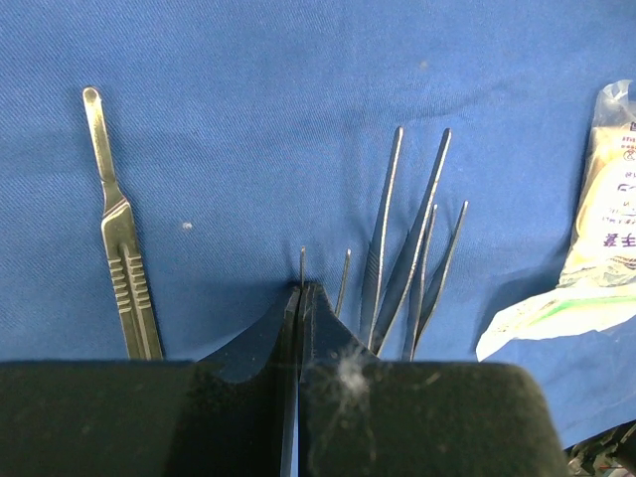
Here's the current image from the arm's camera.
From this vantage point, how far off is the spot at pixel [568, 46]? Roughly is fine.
16 centimetres
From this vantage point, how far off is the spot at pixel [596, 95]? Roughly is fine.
18 centimetres
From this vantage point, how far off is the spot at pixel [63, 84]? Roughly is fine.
10 centimetres
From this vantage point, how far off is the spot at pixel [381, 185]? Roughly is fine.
15 centimetres
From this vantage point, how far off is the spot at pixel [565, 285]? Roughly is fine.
21 centimetres
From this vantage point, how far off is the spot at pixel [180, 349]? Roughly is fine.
14 centimetres
